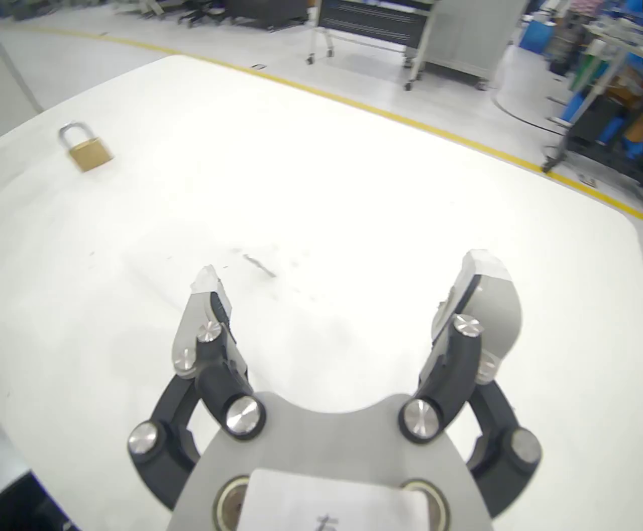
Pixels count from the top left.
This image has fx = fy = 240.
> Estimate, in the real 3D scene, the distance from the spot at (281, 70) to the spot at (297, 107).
2737 mm
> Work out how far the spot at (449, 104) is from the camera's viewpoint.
2133 mm
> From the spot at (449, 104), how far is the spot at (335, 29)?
1289 mm
